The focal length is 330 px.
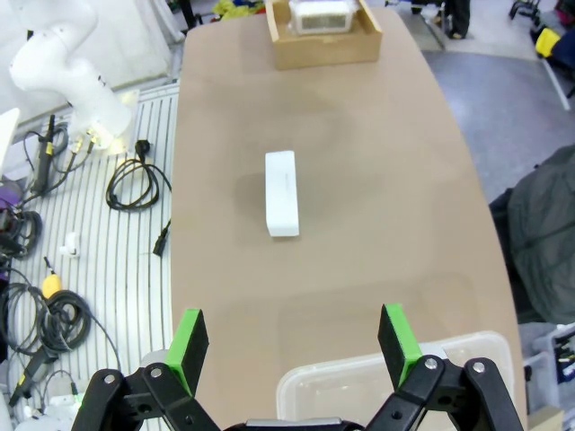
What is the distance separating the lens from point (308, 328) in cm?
49.7

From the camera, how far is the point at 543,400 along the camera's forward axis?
41.13 inches

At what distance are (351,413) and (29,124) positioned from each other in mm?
2716

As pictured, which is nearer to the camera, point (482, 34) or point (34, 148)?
point (34, 148)

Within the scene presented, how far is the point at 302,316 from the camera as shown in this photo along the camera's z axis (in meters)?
0.504

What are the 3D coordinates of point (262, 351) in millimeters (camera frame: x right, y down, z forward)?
(-39, 202, 488)

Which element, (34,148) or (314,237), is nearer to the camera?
(314,237)

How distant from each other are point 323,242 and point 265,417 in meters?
0.301

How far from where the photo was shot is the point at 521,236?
60.2 cm

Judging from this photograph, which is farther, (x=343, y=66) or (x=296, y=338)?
(x=343, y=66)

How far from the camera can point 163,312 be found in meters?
0.651

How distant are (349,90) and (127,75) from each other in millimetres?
1769

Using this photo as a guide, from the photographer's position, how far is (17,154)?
2.879ft

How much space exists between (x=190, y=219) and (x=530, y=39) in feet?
10.608

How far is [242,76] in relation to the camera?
69.6 cm

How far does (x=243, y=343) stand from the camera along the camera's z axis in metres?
0.494

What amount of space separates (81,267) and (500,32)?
322.5 cm

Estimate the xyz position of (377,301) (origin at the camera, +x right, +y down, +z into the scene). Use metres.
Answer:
(0.144, 0.126, 0.504)

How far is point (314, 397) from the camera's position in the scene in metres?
0.457

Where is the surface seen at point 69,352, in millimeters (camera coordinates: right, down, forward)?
(-522, 311, 618)

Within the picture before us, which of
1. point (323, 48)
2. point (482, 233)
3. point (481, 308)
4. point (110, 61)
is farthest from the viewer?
point (110, 61)

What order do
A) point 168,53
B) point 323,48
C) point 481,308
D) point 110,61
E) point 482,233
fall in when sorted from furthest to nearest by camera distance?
1. point 168,53
2. point 110,61
3. point 323,48
4. point 482,233
5. point 481,308

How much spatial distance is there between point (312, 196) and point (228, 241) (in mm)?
166
